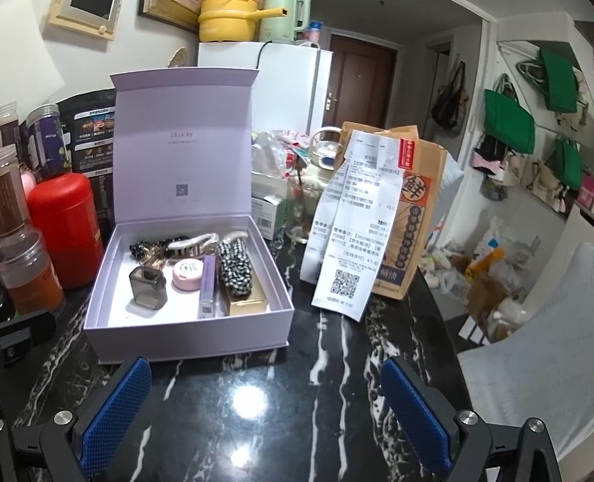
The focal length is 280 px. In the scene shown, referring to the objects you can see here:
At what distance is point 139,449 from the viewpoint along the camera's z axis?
0.17 metres

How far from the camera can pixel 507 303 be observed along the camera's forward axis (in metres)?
1.28

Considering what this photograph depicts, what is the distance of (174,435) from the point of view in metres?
0.19

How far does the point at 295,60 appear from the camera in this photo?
2.973 feet

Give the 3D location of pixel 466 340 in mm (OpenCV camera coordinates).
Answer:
(900, 482, 1203)

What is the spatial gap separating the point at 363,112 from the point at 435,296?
2.87m

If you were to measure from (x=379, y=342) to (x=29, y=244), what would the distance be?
46.0 centimetres

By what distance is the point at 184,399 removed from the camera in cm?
22.7

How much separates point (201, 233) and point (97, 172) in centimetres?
20.9

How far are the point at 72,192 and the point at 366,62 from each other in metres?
3.96

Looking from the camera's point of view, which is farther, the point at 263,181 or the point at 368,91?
the point at 368,91

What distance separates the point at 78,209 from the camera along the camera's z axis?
282 millimetres

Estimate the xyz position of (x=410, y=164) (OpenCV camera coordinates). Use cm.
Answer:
(14.9, -10.2, 33.6)

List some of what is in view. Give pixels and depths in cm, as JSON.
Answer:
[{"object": "black marble table", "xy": [272, 442], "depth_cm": 20.8}, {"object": "grey case", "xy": [148, 288], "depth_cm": 30.5}]

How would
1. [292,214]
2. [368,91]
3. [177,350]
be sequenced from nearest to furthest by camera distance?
[177,350] < [292,214] < [368,91]

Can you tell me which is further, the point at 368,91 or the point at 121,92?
the point at 368,91

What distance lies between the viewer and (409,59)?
283.7cm

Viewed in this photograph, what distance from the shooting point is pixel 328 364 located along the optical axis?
0.986 feet
